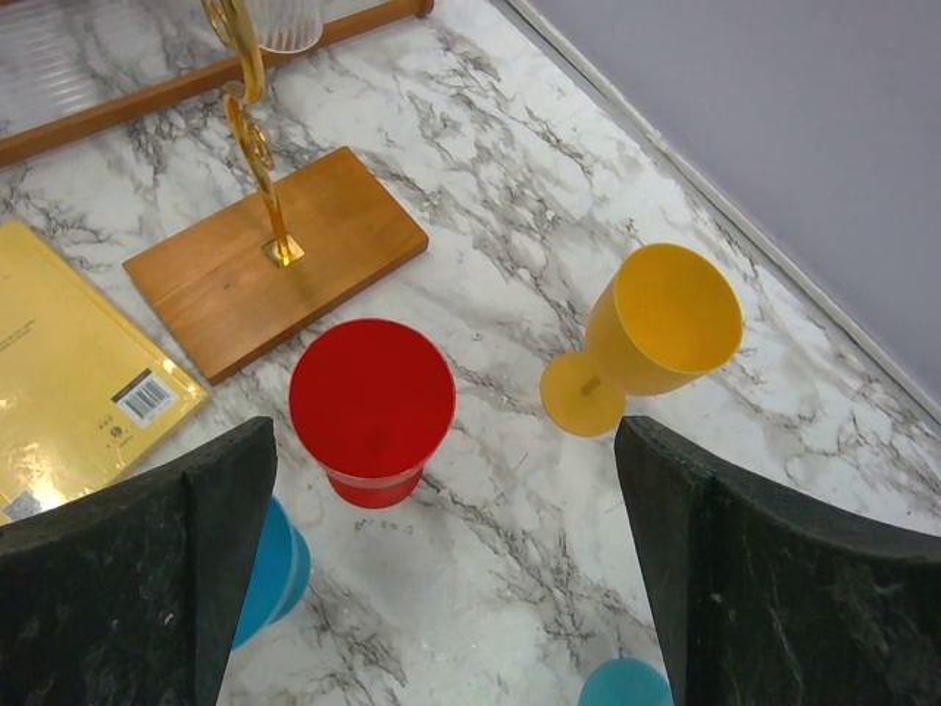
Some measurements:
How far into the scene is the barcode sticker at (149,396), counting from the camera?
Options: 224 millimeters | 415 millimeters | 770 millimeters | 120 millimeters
415 millimeters
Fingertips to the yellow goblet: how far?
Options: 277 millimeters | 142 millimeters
277 millimeters
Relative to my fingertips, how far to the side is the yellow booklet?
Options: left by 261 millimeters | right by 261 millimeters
left by 261 millimeters
